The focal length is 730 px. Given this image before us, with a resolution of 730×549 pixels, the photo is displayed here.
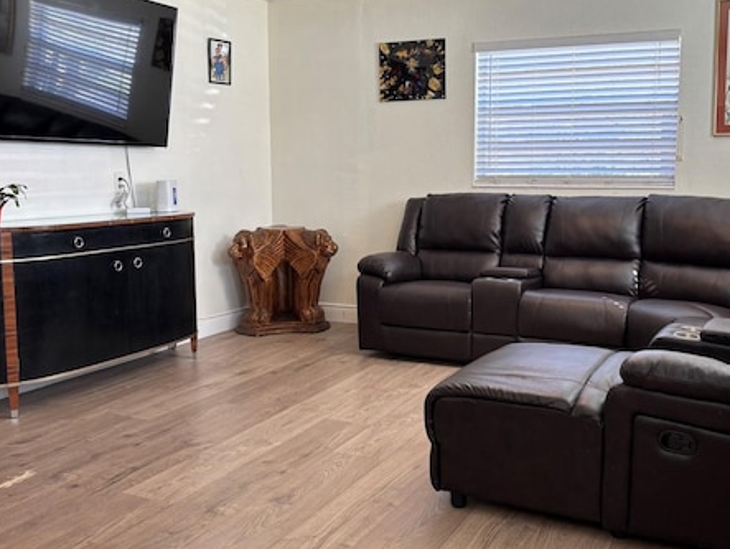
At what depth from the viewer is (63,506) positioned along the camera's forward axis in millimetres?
2792

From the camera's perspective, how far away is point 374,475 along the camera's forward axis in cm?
297

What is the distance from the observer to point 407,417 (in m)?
3.63

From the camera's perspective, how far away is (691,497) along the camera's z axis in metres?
2.18

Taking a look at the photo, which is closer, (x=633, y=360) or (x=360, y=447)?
(x=633, y=360)

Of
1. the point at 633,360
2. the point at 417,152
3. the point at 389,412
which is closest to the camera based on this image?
the point at 633,360

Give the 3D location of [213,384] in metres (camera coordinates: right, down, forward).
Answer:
(-0.86, 0.62, 4.28)

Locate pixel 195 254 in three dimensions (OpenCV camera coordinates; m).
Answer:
(-1.19, -0.14, 5.28)

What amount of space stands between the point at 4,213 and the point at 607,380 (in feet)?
10.7

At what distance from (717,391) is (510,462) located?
73 cm

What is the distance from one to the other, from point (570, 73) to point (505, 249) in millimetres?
1346

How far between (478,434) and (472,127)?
130 inches

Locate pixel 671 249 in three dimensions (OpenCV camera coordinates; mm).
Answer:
(1853, -149, 4296)

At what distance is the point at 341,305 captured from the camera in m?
5.98

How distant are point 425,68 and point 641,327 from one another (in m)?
2.65

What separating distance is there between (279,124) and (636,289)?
3225 mm

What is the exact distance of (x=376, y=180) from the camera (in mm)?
5756

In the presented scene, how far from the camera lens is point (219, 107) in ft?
18.4

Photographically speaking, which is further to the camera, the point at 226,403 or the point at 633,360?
the point at 226,403

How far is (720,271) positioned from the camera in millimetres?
4119

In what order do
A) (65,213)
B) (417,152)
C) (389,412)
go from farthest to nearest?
(417,152)
(65,213)
(389,412)

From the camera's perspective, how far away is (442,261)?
504 centimetres

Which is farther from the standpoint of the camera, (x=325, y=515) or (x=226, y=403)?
(x=226, y=403)
